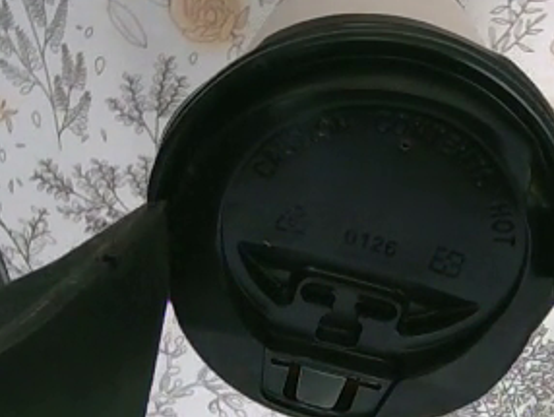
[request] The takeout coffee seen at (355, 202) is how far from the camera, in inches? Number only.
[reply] 5.7
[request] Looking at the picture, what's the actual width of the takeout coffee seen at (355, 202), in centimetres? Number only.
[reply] 8.7
